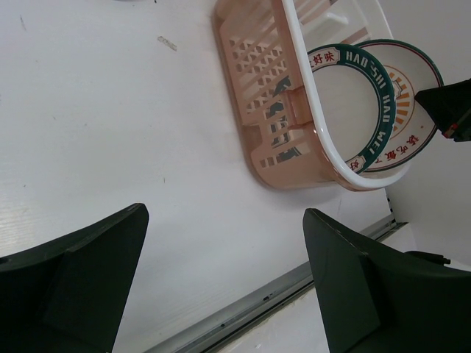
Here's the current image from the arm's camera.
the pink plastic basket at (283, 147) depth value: 39 centimetres
